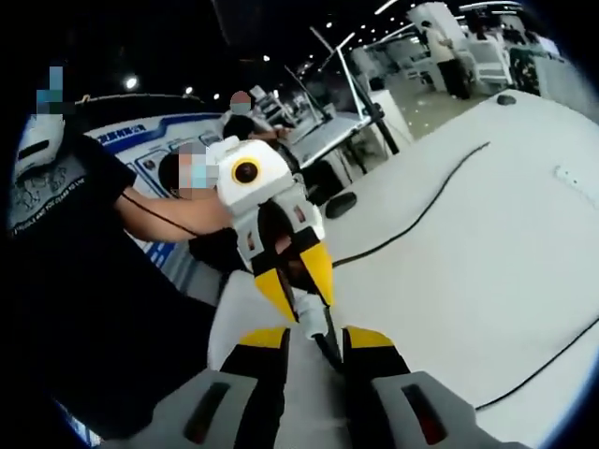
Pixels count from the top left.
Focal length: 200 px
Find the distance between point (445,96) and the camera. (in cm)
220.3 cm
Is point (308,226) or is point (348,94) the farther one from the camera?
point (348,94)
How far back from point (299,215) is point (328,374) along the optical axis, in cm?
7.7 cm
How far apart, point to point, are point (308,226) and point (328,374), in cm?
25.3 cm
Which of point (471,211) or point (312,210) is the shorter distance from the camera?
point (312,210)
Between point (312,210) and point (299,215), what's the distance, in cm?
1.3 cm
Taking depth into account, what's the distance between point (471,211) and point (348,94), in cm?
46.8 cm
